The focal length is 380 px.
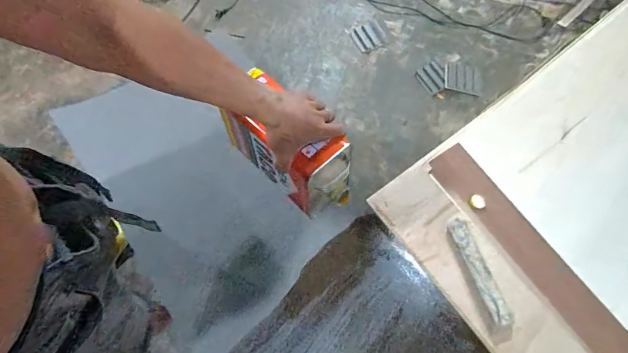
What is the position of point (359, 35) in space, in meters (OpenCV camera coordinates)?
(0.207, -0.648, 1.730)

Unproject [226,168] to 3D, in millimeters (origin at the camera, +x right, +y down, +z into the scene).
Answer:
(-232, -21, 999)

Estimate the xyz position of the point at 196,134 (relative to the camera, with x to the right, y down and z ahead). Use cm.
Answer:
(-31.9, -11.3, 101.8)

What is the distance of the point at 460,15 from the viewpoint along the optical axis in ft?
5.790

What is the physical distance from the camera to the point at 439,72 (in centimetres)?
163.7

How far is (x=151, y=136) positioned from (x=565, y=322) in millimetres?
1118

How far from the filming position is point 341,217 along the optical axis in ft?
3.120

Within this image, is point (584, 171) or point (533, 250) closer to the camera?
point (533, 250)

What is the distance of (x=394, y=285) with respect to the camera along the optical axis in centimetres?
87.0

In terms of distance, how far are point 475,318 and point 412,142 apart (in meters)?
0.828

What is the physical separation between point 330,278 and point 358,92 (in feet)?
3.229

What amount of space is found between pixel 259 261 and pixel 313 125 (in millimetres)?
467

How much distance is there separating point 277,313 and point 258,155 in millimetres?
406

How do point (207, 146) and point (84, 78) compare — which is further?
point (84, 78)

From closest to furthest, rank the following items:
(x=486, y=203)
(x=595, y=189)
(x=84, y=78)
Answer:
(x=486, y=203) → (x=595, y=189) → (x=84, y=78)

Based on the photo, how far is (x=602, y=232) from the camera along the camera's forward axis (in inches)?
51.01

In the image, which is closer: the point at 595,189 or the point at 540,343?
the point at 540,343

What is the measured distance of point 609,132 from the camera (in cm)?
132.9

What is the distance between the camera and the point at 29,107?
1.534 meters

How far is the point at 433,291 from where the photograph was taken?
84.9 cm

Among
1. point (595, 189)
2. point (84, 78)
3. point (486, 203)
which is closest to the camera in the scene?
point (486, 203)

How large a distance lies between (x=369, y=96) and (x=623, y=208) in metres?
0.999

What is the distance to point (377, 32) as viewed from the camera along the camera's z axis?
173.1 centimetres
